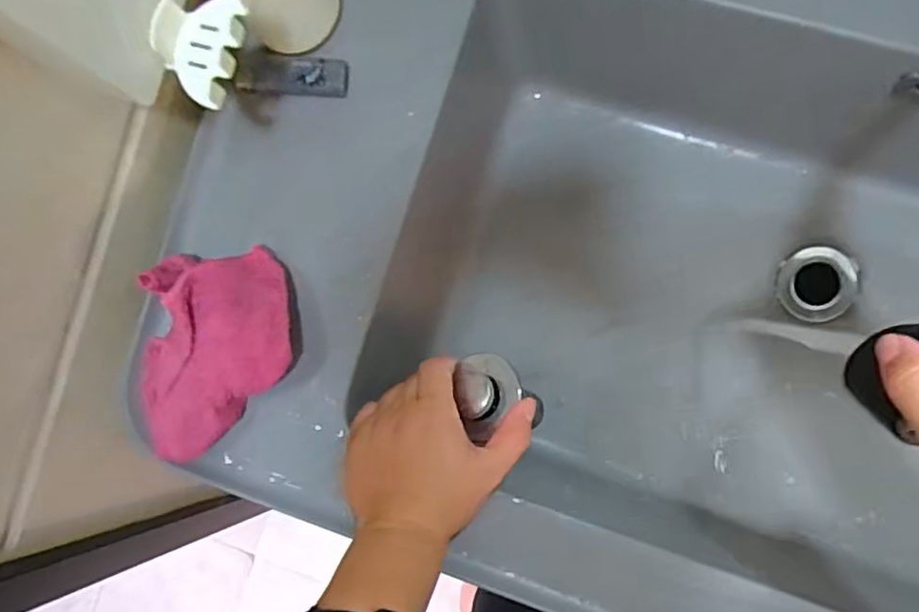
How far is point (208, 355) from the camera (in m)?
0.400
